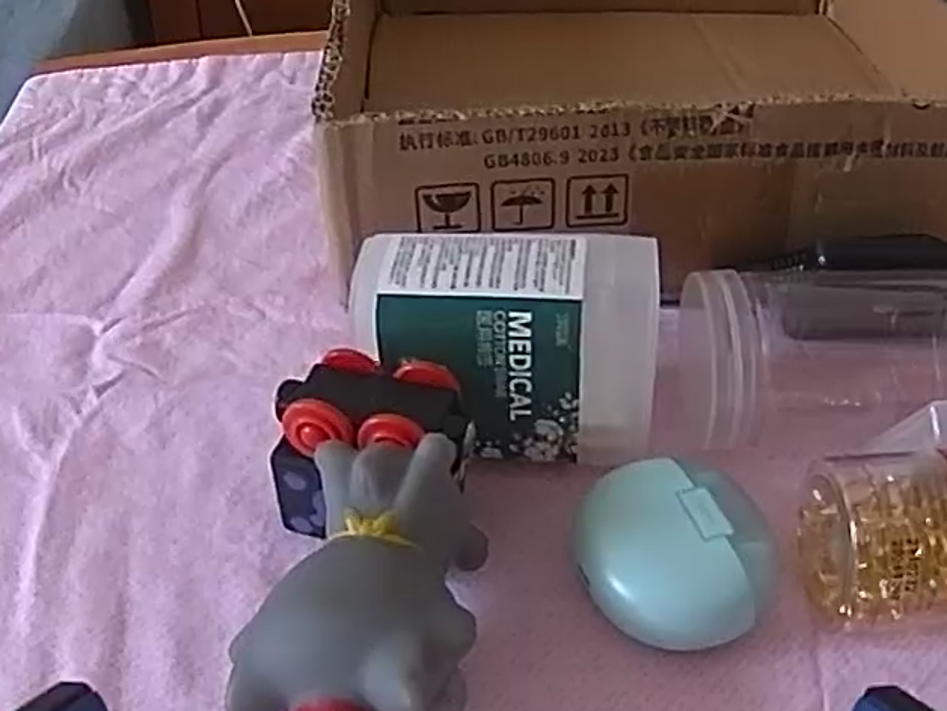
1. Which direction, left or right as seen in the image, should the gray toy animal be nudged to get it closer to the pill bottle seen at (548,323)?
right
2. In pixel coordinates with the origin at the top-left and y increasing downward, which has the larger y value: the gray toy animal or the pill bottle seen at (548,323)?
the gray toy animal
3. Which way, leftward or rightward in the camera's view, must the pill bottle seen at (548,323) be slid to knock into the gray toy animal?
leftward
